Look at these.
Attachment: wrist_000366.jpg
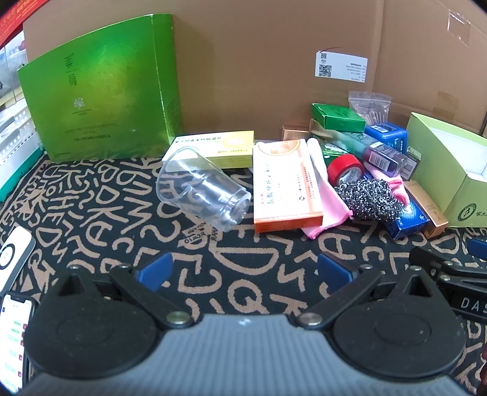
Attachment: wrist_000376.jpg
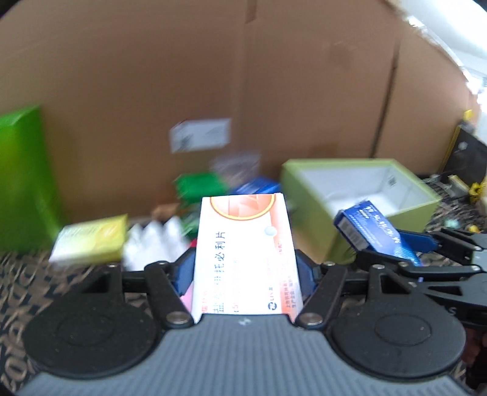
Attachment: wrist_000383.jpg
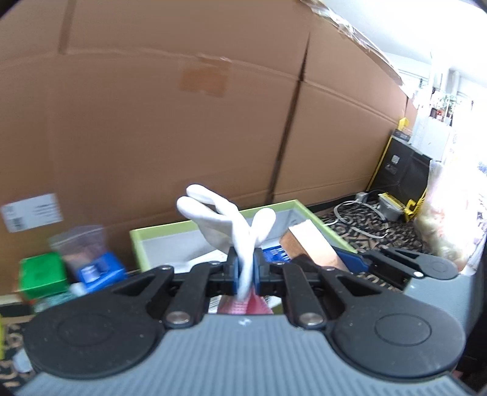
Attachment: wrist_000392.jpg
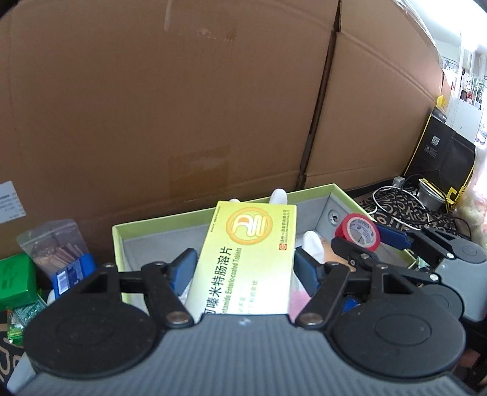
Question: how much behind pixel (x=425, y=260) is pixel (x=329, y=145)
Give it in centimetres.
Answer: ~17.4 cm

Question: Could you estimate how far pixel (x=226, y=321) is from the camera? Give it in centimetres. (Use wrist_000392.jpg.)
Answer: ~6.1 cm

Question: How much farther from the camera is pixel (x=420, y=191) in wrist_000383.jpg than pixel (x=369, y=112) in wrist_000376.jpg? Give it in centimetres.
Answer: 16.5 cm

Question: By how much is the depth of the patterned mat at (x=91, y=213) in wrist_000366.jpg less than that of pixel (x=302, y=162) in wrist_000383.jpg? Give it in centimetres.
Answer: 20.5 cm

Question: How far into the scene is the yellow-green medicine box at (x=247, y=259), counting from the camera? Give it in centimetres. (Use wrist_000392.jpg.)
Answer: ~13.5 cm

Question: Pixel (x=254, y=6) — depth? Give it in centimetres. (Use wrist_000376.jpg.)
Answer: ~22.7 cm

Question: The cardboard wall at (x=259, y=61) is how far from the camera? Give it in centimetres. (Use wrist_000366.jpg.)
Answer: ~27.6 cm

